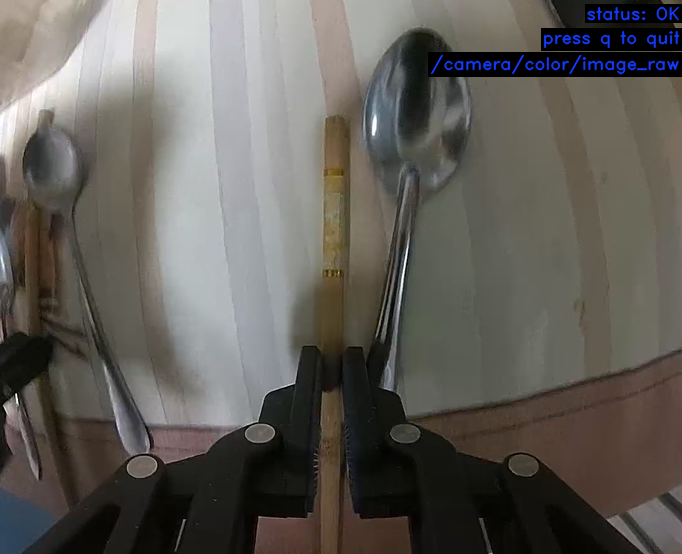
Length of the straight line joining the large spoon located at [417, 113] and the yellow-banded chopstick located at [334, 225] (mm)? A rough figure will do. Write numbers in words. Forty-nine millimetres
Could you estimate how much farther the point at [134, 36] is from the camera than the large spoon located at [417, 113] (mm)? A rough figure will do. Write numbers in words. Twenty-one millimetres
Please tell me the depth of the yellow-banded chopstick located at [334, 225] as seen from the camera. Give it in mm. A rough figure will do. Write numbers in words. One hundred thirty millimetres
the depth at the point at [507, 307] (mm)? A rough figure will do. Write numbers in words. One hundred twenty-five millimetres
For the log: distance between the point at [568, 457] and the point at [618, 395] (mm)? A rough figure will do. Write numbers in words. Thirty-two millimetres
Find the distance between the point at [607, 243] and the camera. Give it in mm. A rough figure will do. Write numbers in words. One hundred eighteen millimetres
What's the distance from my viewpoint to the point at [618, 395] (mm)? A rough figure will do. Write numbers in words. One hundred nineteen millimetres
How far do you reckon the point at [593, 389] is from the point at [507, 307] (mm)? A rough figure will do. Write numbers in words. Fifty-two millimetres
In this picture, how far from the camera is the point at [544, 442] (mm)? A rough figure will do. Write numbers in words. One hundred twenty-four millimetres
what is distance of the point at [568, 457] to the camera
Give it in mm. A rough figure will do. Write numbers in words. One hundred twenty-two millimetres
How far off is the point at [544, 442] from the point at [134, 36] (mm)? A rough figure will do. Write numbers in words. Two hundred fifty-nine millimetres
